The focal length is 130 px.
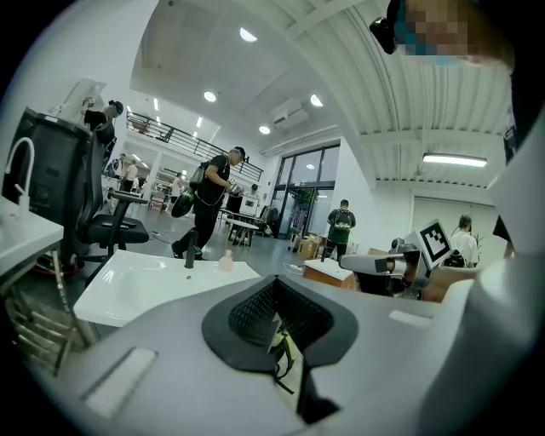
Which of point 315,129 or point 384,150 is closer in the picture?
point 384,150

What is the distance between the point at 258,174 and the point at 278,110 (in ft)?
11.27

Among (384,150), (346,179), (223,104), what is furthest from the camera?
(223,104)

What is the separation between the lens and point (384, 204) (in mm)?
2878

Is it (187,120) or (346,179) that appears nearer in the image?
(346,179)

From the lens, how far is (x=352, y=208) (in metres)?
3.52

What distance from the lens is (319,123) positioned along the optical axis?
15.060 feet

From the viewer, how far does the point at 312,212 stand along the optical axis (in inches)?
194.21

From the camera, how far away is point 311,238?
375.8 centimetres

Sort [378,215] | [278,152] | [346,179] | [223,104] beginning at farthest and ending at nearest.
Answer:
[278,152], [223,104], [346,179], [378,215]

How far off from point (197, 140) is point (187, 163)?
1.37m

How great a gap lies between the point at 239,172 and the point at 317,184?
3.90m

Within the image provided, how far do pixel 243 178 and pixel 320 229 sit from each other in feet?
14.69

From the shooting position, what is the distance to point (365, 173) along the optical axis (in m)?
2.52

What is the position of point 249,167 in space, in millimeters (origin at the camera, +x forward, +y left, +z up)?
(6667, 1308, 2535)

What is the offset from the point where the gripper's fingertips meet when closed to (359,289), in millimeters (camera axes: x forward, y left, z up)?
(76, -146, -82)

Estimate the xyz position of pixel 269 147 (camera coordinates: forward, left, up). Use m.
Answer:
(6.719, 0.255, 3.716)

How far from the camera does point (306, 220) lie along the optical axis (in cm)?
492.9

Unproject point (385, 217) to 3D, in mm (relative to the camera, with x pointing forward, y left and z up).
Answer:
(2814, -2985, -98)

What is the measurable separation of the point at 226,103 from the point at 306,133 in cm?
379.9

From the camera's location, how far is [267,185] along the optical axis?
6.60 metres

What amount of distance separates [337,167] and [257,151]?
4544 millimetres

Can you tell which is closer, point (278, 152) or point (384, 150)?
point (384, 150)

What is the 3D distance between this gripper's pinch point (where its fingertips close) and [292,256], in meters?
3.42

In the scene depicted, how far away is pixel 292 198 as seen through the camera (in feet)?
19.80

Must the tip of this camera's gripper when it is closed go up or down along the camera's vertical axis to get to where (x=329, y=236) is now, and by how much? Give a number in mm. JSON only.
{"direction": "down", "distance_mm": 432}

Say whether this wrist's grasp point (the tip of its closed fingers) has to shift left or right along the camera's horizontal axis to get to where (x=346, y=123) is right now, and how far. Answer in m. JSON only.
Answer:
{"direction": "right", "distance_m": 0.990}
